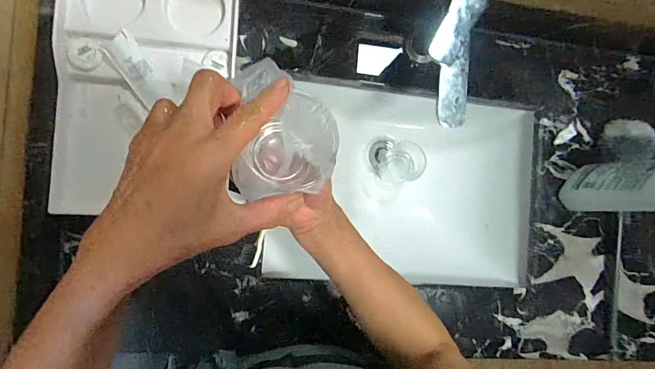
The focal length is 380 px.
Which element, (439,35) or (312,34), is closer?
(439,35)

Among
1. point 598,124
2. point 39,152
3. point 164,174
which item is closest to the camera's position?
point 164,174

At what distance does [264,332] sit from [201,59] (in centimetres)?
38.8

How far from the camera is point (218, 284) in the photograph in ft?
1.767

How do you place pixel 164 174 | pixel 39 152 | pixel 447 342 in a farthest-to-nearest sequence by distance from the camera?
pixel 39 152, pixel 447 342, pixel 164 174

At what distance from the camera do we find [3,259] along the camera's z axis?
16.65 inches

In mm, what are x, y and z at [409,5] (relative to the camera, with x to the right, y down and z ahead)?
(117, -257, 546)

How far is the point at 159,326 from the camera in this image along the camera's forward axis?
0.507 m

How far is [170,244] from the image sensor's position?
233 mm

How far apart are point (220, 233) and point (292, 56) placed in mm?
393

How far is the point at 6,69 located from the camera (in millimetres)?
415

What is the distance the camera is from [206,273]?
53.6 centimetres

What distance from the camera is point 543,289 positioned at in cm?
59.9

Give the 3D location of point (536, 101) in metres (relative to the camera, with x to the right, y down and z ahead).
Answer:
(0.339, -0.134, 0.616)

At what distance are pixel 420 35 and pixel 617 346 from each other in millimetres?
598

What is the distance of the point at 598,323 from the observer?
616 millimetres

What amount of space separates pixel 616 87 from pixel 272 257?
0.628m

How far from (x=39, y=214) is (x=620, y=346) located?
0.885 m

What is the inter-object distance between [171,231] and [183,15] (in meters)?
0.387

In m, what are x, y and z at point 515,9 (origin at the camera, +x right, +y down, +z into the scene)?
(0.287, -0.266, 0.579)

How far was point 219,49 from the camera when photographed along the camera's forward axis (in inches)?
20.36

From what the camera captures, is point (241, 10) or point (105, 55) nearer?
point (105, 55)
